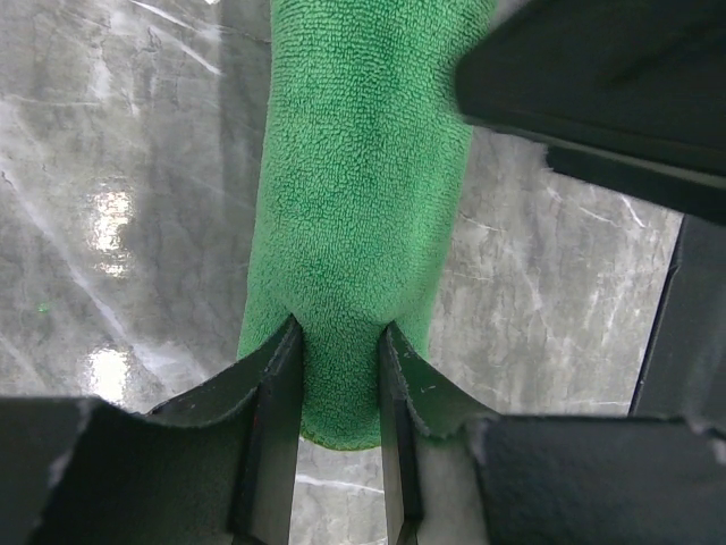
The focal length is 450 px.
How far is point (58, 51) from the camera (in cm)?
12.8
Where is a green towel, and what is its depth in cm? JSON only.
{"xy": [363, 204], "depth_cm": 11.9}
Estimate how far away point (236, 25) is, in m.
0.14
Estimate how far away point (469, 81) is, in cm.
9.8
